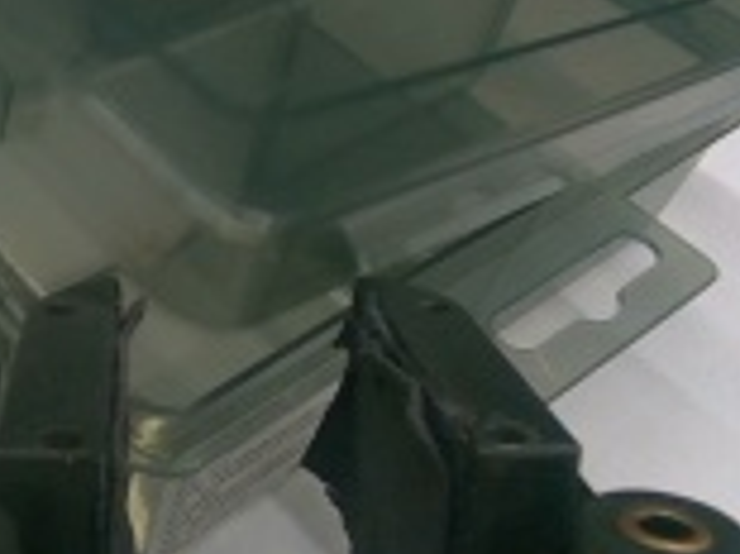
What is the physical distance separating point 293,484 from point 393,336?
0.07 m

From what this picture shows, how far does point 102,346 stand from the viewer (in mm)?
81

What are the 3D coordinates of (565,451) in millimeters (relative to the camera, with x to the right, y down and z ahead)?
(13, 12, 76)

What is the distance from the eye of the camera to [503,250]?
137mm

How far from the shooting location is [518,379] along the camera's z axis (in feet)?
0.28

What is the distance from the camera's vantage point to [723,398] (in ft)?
0.62

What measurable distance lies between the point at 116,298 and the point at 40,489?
2.5 centimetres

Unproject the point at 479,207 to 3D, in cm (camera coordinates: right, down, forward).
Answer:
(1.2, -0.8, 12.7)

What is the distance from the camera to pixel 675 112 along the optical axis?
0.16 metres

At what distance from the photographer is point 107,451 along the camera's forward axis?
69 millimetres

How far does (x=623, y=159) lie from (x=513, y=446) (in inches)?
3.61

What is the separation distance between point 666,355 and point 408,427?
11.9 cm

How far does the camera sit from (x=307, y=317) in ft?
0.33

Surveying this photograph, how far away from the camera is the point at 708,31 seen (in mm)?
178

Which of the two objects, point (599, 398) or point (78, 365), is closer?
point (78, 365)

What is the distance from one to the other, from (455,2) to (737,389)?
0.08 m

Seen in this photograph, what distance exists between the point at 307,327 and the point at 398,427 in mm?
18

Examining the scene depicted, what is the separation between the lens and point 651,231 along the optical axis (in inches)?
6.14

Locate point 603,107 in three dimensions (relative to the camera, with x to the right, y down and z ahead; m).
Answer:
(0.031, -0.023, 0.154)

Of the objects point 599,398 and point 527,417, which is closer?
point 527,417
